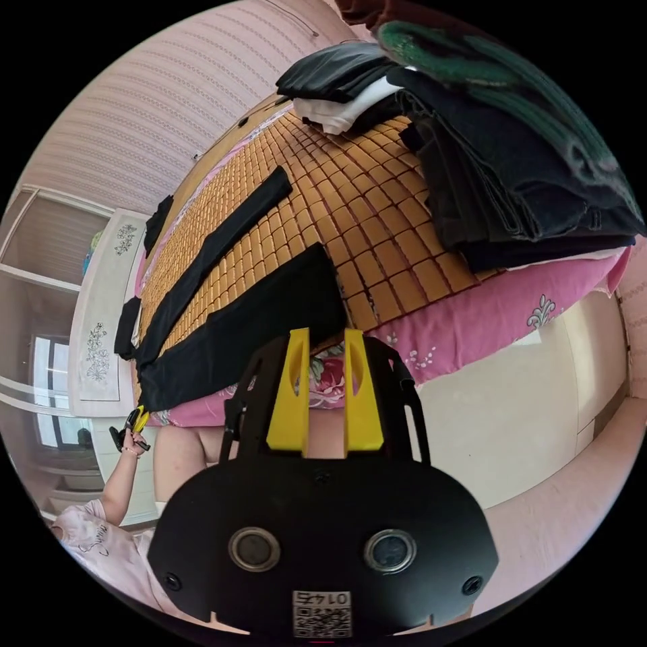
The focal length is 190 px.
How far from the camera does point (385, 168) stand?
198mm

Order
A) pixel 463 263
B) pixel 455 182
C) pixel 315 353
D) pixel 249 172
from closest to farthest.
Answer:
1. pixel 455 182
2. pixel 463 263
3. pixel 315 353
4. pixel 249 172

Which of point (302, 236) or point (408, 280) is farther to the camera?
point (302, 236)

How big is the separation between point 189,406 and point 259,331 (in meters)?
0.329

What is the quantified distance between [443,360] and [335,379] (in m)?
0.121

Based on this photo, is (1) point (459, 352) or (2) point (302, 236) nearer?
(1) point (459, 352)

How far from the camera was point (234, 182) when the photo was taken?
437mm

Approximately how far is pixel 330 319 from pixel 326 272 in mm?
57

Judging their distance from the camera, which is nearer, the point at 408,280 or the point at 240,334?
the point at 408,280

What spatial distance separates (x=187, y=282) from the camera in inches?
17.14

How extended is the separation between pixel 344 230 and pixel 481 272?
0.164 meters

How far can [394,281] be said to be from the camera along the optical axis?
0.589ft

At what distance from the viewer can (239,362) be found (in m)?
0.270

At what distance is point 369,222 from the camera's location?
0.202 m

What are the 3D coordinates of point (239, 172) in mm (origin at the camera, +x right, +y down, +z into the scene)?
(-270, -496, 439)

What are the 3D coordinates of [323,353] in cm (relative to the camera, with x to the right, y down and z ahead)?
(-0.2, 2.6, 21.2)

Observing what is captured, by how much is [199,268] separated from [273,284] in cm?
29.0

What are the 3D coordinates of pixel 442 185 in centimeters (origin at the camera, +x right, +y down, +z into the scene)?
(10.2, -12.6, 11.7)

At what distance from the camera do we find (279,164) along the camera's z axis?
33.0 centimetres

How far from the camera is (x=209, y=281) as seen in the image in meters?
0.367

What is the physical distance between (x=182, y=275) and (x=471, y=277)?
0.663m

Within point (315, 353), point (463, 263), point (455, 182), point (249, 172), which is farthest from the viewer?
point (249, 172)

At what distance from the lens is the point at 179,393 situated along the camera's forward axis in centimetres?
38.3
